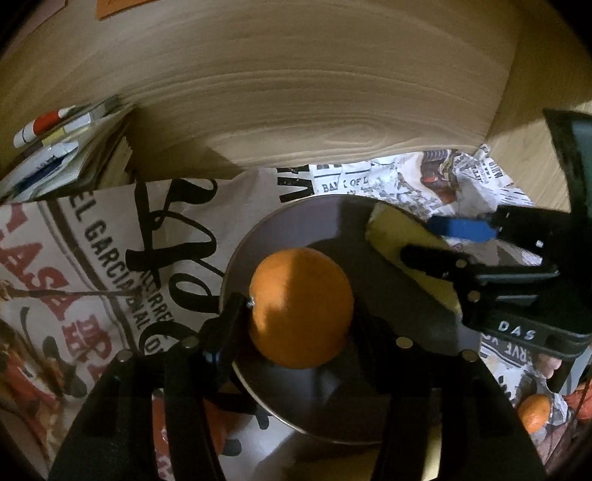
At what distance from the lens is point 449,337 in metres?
0.13

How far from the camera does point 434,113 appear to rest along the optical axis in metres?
0.23

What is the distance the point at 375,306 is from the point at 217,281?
119 mm

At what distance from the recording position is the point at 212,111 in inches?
6.40

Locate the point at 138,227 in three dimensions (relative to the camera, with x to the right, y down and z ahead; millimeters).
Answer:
(-88, -7, 108)

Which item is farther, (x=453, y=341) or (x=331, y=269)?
(x=453, y=341)

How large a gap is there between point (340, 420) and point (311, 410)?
1.7cm

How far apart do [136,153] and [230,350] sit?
182 millimetres

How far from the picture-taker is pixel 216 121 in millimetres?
171

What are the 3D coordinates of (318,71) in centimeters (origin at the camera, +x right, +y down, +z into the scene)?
(1.9, -14.5, 16.3)

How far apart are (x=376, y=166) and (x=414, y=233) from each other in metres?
0.13

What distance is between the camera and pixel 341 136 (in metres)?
0.22

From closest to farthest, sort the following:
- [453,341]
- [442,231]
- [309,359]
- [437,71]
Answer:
1. [309,359]
2. [453,341]
3. [442,231]
4. [437,71]

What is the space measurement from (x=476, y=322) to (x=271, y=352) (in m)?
0.09

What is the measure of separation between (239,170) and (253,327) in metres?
0.16

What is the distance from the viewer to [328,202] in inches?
7.70

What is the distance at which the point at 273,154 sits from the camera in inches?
8.50

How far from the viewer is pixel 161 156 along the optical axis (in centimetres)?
17.3

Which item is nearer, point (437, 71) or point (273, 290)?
point (273, 290)

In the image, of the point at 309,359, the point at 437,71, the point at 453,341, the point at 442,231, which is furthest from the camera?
the point at 437,71

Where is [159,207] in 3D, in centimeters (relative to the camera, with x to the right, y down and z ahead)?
(-7.9, -1.9, 11.8)

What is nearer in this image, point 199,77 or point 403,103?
point 199,77

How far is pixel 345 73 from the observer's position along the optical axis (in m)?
0.17
